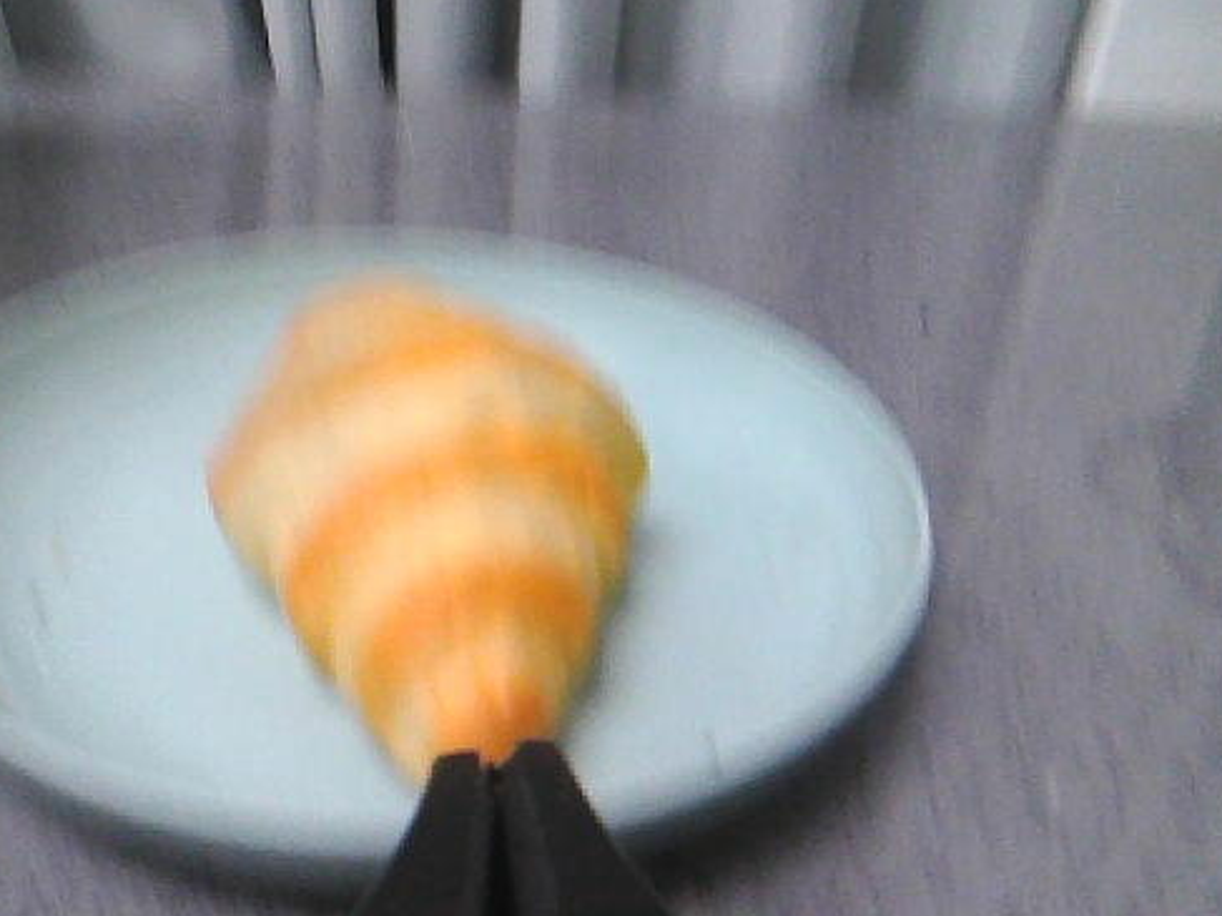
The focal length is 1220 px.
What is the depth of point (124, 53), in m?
0.589
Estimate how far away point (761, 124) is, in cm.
56.4
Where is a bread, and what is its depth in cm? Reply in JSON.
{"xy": [430, 478], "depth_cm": 21.2}
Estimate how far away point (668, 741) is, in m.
0.217
